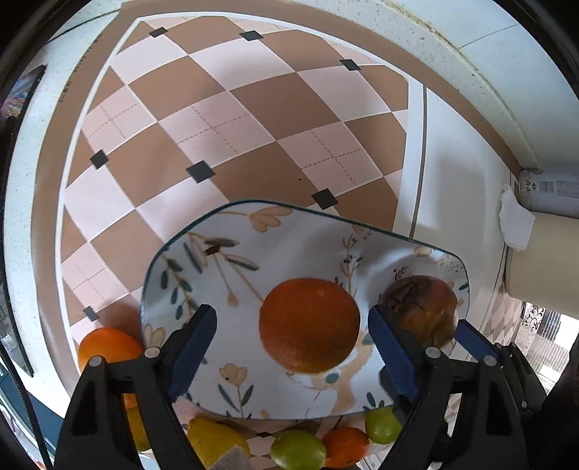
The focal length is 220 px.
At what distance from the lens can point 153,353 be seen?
67 millimetres

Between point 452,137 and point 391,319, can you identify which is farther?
point 452,137

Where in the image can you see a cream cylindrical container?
[546,261]

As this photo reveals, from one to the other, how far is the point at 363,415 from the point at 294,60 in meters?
0.363

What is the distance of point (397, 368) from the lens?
0.074m

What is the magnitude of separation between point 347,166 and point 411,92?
11.4 cm

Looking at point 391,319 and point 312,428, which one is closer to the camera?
point 391,319

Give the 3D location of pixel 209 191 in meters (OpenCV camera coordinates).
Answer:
(-0.051, -0.034, 0.129)

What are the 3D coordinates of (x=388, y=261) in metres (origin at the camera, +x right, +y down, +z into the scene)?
(0.070, 0.012, 0.148)

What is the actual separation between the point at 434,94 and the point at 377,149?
117 mm

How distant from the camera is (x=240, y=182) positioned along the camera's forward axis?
132 mm

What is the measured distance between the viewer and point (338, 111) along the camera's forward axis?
0.138 m

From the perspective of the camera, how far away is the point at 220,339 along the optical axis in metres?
0.137

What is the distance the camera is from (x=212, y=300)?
0.430ft

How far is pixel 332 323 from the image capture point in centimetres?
9.6

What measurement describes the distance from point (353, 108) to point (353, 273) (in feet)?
0.406

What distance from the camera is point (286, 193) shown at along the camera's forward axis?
0.459ft

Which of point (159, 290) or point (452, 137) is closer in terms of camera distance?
point (159, 290)
